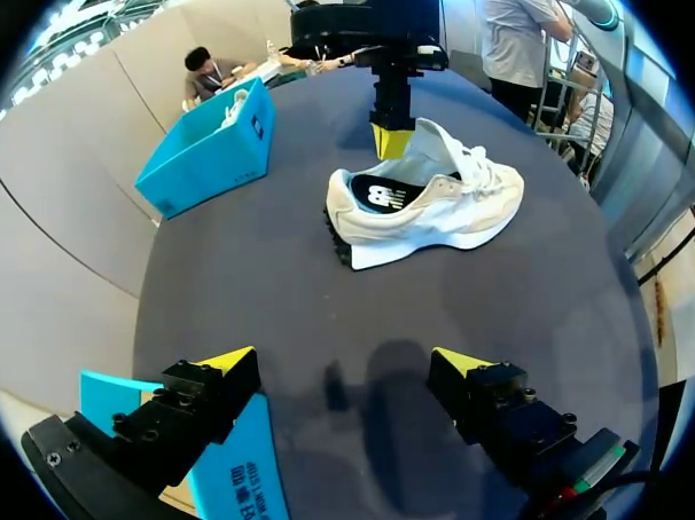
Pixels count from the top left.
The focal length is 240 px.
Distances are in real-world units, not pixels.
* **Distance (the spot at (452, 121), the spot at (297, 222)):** 16.2 in
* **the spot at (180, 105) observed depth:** 63.3 in
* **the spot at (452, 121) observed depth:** 17.7 in
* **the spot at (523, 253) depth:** 10.9 in
